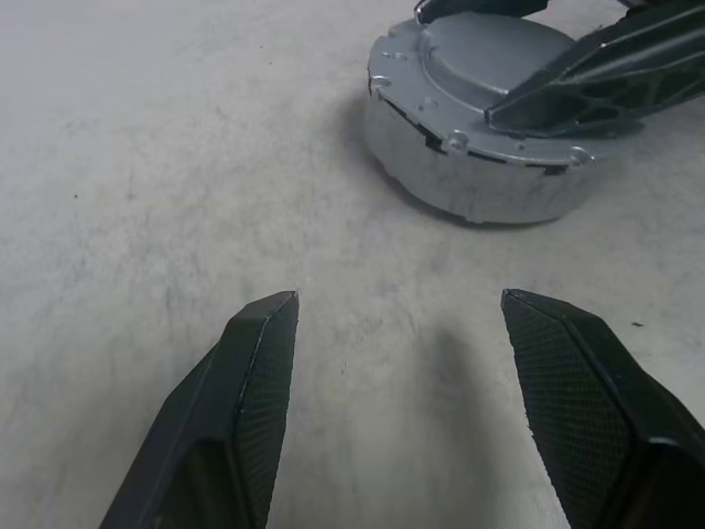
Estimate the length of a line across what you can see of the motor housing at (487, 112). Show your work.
True size ≈ 8.4 cm
Edge pixels: (365, 112), (655, 112)
Size in the image = 655 - 365 = 290 px
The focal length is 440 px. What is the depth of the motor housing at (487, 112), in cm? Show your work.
Distance from the camera = focal length × true size / size in the image = 440 × 8.4 / 290 = 12.7 cm
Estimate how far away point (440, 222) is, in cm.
14.2
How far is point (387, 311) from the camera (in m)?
0.12
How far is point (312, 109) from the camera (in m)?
0.18
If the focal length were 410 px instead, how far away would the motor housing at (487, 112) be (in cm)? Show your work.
Distance from the camera = focal length × true size / size in the image = 410 × 8.4 / 290 = 11.9 cm
